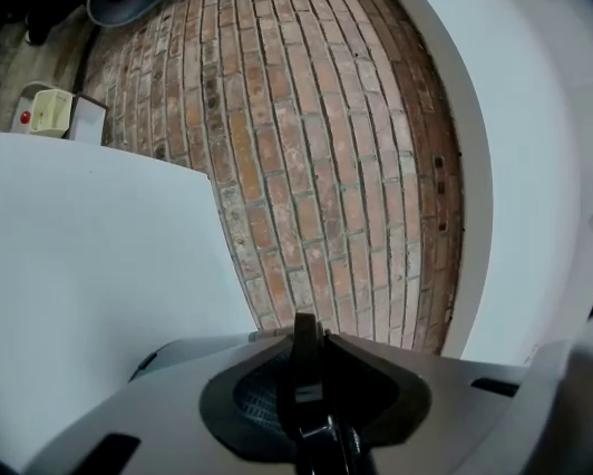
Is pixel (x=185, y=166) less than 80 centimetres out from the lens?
yep
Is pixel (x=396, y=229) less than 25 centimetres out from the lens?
nope
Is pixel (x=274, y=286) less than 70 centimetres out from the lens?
yep
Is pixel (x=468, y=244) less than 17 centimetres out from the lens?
nope
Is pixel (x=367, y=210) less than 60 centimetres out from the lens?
yep
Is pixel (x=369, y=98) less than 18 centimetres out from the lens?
nope
